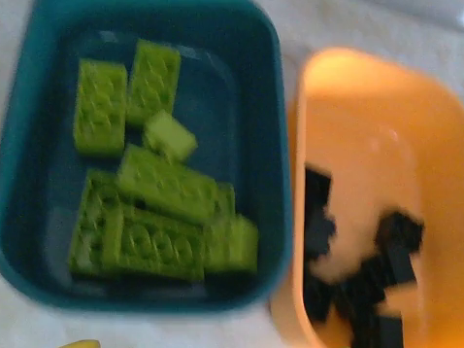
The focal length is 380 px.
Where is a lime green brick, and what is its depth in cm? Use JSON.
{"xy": [101, 88], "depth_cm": 27.1}
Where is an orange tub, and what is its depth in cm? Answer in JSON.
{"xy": [394, 138], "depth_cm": 36.3}
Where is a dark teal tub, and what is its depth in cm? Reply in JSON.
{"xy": [230, 88], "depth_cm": 32.6}
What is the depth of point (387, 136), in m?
0.36
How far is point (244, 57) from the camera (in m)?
0.31
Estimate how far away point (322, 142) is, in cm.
33.9
